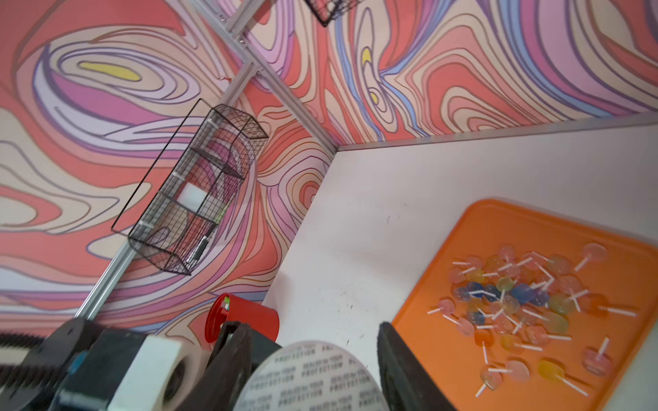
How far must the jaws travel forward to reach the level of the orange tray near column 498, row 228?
26.8 centimeters forward.
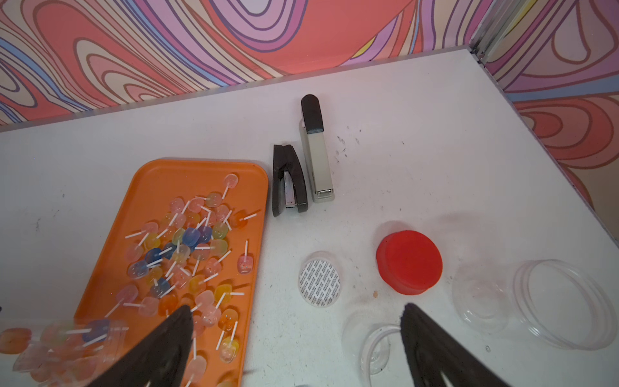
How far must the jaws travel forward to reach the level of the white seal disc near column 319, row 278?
14.4 centimeters forward.
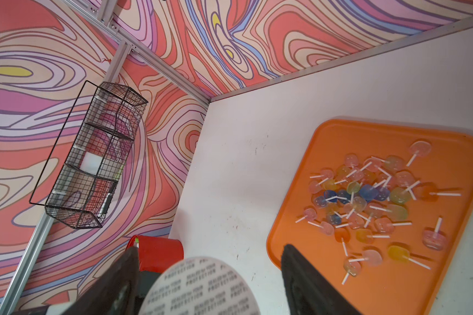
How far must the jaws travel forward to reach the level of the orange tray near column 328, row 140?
29.6 centimeters forward.
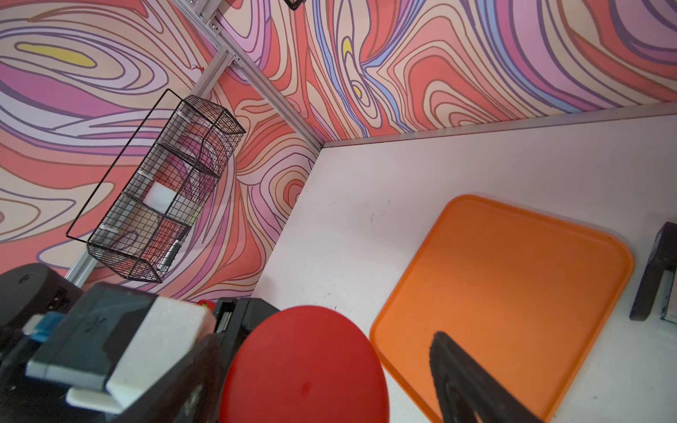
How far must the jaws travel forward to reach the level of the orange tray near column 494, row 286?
20.5 centimeters forward.
